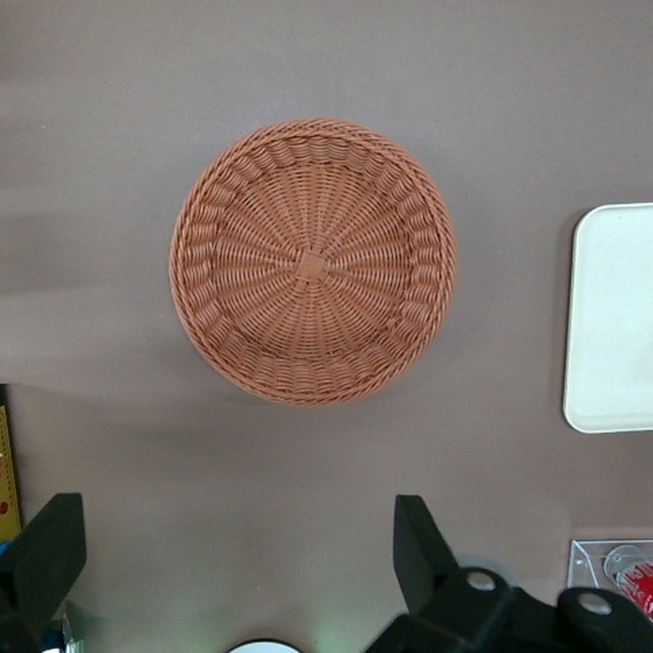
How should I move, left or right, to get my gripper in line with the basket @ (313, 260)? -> Confirmed: right.
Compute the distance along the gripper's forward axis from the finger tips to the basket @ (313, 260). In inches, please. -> About 17.1 in.
